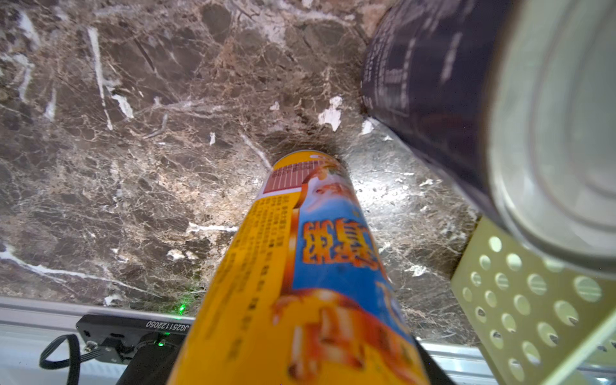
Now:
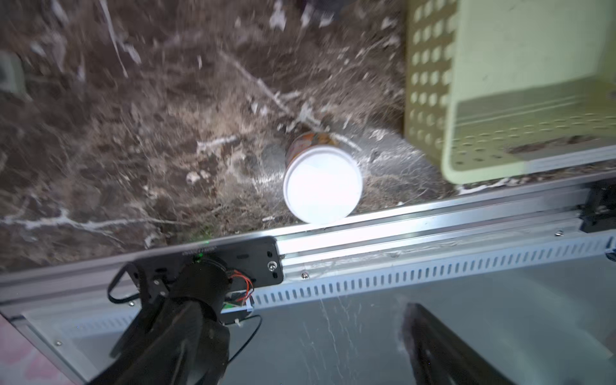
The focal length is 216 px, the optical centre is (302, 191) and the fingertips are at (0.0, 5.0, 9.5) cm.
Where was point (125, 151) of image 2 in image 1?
[95, 208]
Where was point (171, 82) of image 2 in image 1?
[168, 151]
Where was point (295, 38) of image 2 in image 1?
[347, 144]
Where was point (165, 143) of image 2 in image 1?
[148, 212]
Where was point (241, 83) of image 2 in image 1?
[261, 176]
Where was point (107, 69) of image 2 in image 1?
[85, 114]
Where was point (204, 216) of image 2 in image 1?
[181, 294]
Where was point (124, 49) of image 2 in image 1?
[113, 98]
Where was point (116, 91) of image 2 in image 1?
[94, 142]
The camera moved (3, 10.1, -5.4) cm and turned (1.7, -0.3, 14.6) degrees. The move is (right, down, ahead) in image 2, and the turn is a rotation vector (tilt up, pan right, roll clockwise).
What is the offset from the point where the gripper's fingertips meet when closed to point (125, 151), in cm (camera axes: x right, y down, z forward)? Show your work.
Same point in image 1: (95, 208)
Lens distortion: small
With the camera's turn undone = (95, 208) rotated by (-1.7, 0.3, -14.6) degrees = (108, 266)
Disparity in y = 266 - 151 = 115 px
Pixels from centre = 266 - 191 = 75 px
Depth = (focal length * move down - pixels from centre * move ahead) / disparity = (216 * 10.1 - 75 * (-5.4)) / 115 = (2181.6 - (-405)) / 115 = 2586.6 / 115 = 22.5 cm
Right of the camera ~ -18.6 cm
Down from the camera ~ -3.9 cm
Offset = (right, down, depth) - fingertips = (-18.6, -3.9, 22.5) - (0.0, 5.0, 9.5) = (-18.6, -8.9, 13.0) cm
Is that point where the fingertips would close? no
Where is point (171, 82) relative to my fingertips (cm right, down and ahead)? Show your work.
Same point in image 1: (168, 151)
Lens distortion: small
With the camera's turn undone = (168, 151) rotated by (-1.7, 0.3, -14.6) degrees = (165, 192)
Disparity in y = 192 - 82 = 110 px
Pixels from centre = 192 - 191 = 1 px
Depth = (focal length * move down - pixels from centre * move ahead) / disparity = (216 * 10.1 - 1 * (-5.4)) / 110 = (2181.6 - (-5.4)) / 110 = 2187 / 110 = 19.9 cm
Right of the camera ~ -12.2 cm
Down from the camera ~ -9.4 cm
Offset = (right, down, depth) - fingertips = (-12.2, -9.4, 19.9) - (0.0, 5.0, 9.5) = (-12.2, -14.4, 10.4) cm
Is that point where the fingertips would close? no
